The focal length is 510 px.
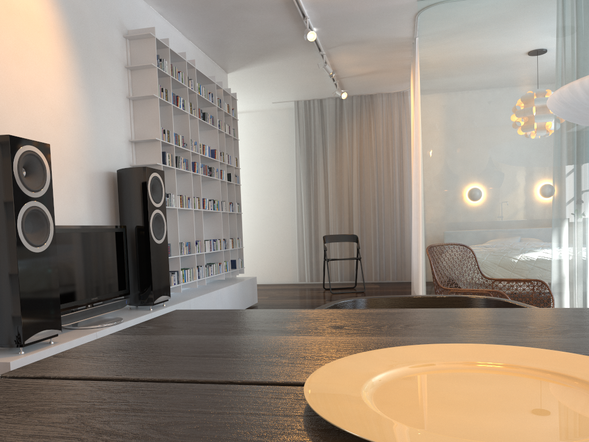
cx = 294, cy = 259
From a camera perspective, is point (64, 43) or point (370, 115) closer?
point (64, 43)

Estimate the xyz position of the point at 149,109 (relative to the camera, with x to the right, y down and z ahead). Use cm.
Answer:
(-112, -116, 394)

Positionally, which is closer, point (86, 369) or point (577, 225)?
point (86, 369)

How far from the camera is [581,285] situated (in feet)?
14.0

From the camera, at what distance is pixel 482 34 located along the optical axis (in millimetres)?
4293

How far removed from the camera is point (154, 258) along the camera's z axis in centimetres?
359

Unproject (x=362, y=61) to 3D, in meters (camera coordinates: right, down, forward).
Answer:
(0.79, -2.31, 5.93)

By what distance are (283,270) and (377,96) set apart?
3.00m

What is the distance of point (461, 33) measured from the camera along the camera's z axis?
4.33 m

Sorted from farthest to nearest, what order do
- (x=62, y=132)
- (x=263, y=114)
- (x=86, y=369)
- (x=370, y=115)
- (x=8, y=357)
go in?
(x=263, y=114), (x=370, y=115), (x=62, y=132), (x=8, y=357), (x=86, y=369)

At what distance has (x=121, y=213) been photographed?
3.61 metres

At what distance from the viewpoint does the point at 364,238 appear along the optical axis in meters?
7.54

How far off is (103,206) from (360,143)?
15.5 ft

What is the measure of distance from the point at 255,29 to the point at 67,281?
322 cm

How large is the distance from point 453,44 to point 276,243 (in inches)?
175

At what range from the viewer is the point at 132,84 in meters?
3.95

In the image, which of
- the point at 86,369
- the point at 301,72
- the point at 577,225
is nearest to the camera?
the point at 86,369

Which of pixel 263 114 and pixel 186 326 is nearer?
pixel 186 326

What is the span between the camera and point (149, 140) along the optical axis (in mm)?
3899

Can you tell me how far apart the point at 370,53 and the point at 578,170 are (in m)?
2.62

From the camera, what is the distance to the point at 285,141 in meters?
8.04

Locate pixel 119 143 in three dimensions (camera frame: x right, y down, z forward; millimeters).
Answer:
(-1300, -863, 3776)

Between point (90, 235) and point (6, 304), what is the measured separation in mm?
828
